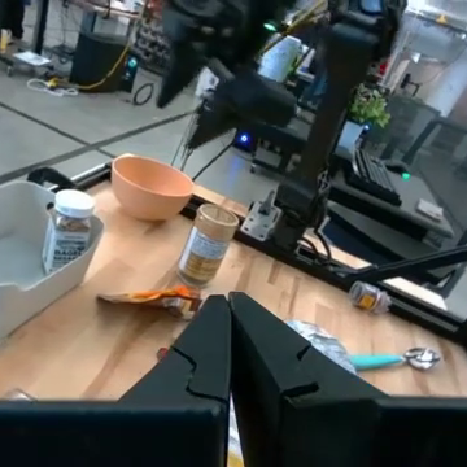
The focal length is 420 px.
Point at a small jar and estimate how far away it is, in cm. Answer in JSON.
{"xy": [69, 226], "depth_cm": 48.6}
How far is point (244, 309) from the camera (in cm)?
9.4
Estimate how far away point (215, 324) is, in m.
0.085
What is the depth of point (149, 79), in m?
5.305
